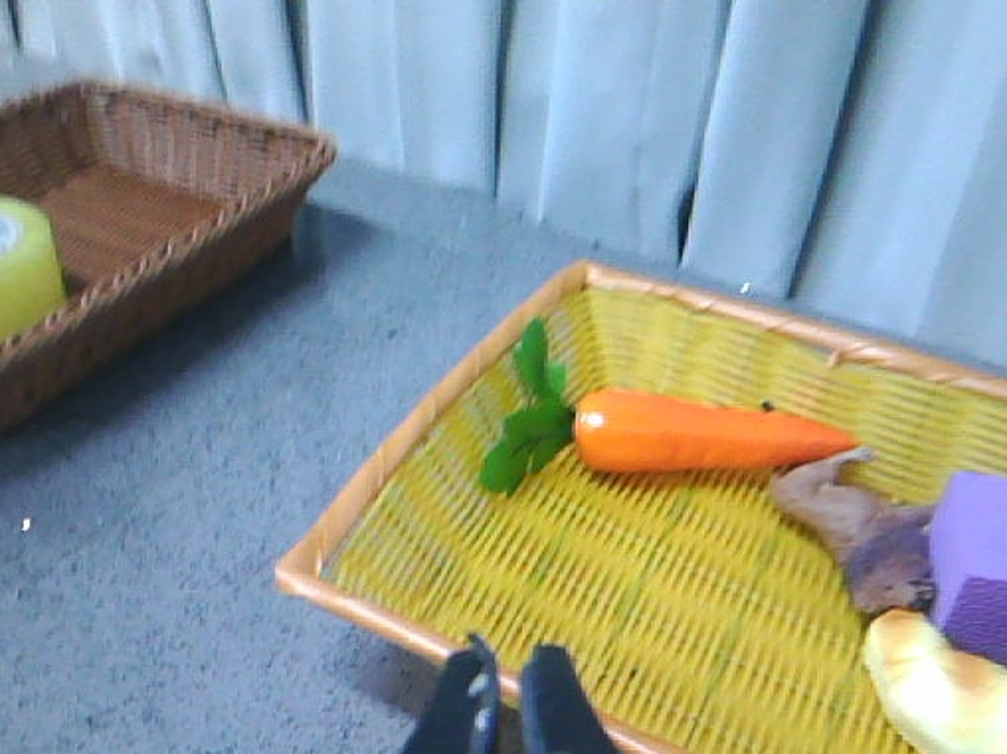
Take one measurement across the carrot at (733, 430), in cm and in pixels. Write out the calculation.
Actual size ≈ 13.3 cm
Edge pixels: (574, 430), (839, 430)
Size in pixels = 839 - 574 = 265 px
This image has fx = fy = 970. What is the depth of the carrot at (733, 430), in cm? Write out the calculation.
Depth = focal length × actual size / size in pixels = 970 × 13.3 / 265 = 48.7 cm
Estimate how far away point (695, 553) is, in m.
0.458
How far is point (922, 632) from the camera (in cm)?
38.9
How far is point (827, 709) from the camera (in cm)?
39.4
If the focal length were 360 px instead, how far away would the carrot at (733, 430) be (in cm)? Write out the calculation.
Depth = focal length × actual size / size in pixels = 360 × 13.3 / 265 = 18.1 cm
